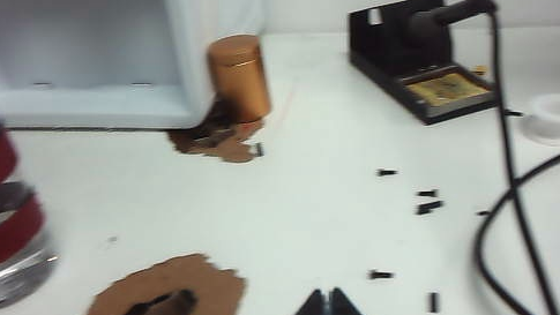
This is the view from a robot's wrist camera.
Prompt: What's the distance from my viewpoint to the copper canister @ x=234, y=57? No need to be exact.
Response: ~45 cm.

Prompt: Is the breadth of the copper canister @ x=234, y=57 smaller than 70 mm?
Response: Yes.

